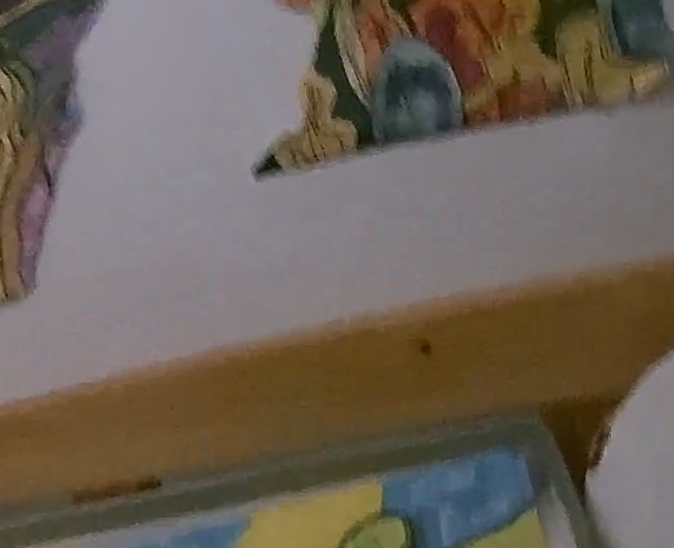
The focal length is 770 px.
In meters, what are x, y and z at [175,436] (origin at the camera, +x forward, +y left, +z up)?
(0.373, 0.081, -0.078)

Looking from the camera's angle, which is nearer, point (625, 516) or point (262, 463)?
point (625, 516)

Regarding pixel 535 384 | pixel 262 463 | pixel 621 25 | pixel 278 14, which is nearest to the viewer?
pixel 535 384

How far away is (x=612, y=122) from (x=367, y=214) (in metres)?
0.14

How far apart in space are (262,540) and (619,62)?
31.0 centimetres

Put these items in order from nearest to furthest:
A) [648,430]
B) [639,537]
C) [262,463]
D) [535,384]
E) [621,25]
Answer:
1. [639,537]
2. [648,430]
3. [535,384]
4. [262,463]
5. [621,25]

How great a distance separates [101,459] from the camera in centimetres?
38.2

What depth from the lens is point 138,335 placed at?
17.75 inches

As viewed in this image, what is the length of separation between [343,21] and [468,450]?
24.7 cm

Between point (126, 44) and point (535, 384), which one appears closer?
point (535, 384)

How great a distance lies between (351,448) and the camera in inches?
13.88

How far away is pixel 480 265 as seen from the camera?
41.1 centimetres

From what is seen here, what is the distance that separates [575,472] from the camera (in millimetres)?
294

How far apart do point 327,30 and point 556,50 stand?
0.416 feet

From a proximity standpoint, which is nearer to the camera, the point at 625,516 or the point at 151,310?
the point at 625,516

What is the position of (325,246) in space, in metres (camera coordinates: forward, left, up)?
(0.428, 0.007, 0.015)

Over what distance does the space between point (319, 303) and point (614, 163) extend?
0.18m

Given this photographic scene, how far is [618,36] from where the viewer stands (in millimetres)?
395

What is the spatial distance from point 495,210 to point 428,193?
0.04 metres

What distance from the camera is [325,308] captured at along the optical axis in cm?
42.8

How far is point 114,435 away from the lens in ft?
1.25

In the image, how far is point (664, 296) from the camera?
32.5 centimetres

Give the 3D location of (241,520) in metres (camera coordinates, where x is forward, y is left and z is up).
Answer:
(0.353, 0.047, -0.115)
